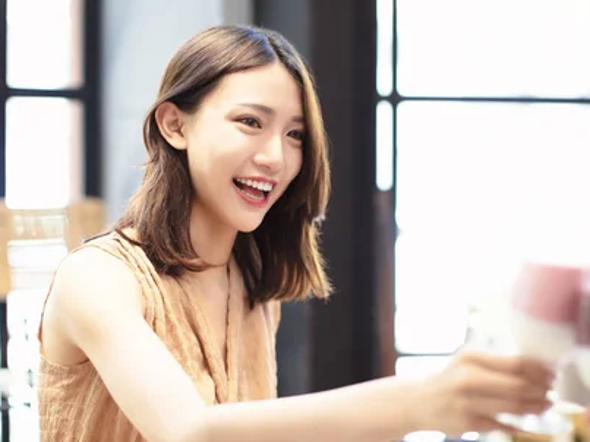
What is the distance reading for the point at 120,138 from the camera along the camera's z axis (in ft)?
16.4

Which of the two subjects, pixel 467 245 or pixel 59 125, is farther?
pixel 59 125

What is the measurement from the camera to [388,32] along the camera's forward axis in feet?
13.6

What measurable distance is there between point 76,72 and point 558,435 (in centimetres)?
389

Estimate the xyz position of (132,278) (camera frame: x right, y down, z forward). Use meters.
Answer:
(-0.25, 0.09, 1.62)

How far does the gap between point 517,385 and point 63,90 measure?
4461 millimetres

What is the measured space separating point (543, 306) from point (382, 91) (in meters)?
3.20

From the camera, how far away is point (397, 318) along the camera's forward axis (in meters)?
4.21

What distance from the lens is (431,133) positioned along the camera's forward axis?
4.28 meters

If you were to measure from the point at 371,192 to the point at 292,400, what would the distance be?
285 centimetres

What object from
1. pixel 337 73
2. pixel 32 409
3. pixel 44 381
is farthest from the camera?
pixel 32 409

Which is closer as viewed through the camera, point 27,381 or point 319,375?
point 319,375

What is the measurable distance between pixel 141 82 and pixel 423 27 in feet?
4.40

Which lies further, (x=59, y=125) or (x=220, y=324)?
(x=59, y=125)

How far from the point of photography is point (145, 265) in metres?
1.69

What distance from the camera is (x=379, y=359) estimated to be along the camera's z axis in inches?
159

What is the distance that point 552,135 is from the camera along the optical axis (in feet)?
14.4

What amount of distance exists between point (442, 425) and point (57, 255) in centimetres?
372

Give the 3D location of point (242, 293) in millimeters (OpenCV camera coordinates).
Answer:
(-99, 136, 1976)

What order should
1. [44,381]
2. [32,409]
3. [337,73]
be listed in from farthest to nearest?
[32,409] > [337,73] > [44,381]

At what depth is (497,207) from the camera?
4.38 m

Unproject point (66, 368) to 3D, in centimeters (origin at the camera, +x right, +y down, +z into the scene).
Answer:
(-36, 23, 167)

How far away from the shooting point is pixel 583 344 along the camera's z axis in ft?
3.02
